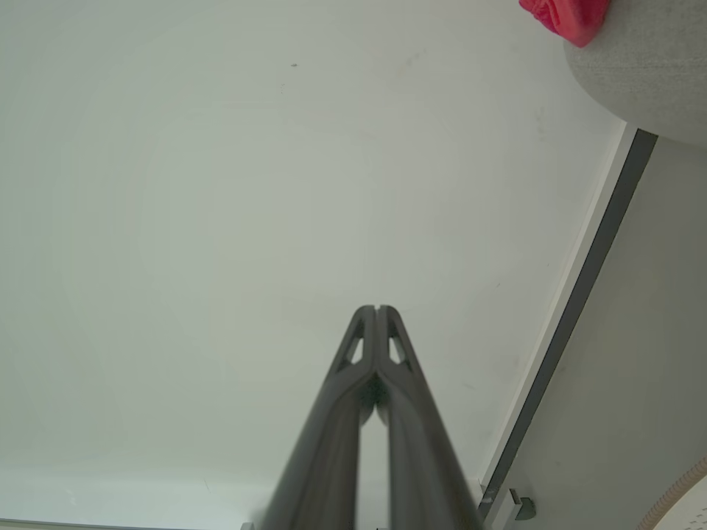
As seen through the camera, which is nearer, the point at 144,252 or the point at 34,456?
the point at 144,252

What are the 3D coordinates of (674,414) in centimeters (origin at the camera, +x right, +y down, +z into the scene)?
(47.9, 22.1, 47.2)

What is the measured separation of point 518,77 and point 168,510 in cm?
138.4

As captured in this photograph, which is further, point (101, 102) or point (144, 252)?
point (144, 252)

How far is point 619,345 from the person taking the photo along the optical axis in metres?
0.60

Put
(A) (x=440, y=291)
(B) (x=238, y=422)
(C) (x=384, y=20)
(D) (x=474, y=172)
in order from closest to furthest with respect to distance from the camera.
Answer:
(C) (x=384, y=20), (D) (x=474, y=172), (A) (x=440, y=291), (B) (x=238, y=422)

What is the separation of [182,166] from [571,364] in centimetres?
83.5

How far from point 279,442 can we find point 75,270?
22.97 inches

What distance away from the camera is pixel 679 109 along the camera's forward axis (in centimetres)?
21.8

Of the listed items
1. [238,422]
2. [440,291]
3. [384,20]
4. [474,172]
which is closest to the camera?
[384,20]

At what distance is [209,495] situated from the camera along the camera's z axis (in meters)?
1.01

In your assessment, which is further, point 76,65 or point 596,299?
point 596,299

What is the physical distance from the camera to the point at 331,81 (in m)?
0.54

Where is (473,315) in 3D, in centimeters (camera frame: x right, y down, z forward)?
(24.5, 10.3, 71.9)

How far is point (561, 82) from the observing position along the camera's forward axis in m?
0.53

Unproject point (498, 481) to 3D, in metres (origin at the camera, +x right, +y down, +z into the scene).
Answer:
(0.411, 0.615, 0.944)

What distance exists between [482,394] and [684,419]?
1.351 ft

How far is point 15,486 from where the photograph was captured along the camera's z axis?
0.97m

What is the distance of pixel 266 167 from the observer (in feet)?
1.96

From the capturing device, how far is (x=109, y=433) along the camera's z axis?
0.88 meters

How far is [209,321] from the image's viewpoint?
73.2 cm

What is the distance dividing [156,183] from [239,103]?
191 mm

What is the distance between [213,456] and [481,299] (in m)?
0.79
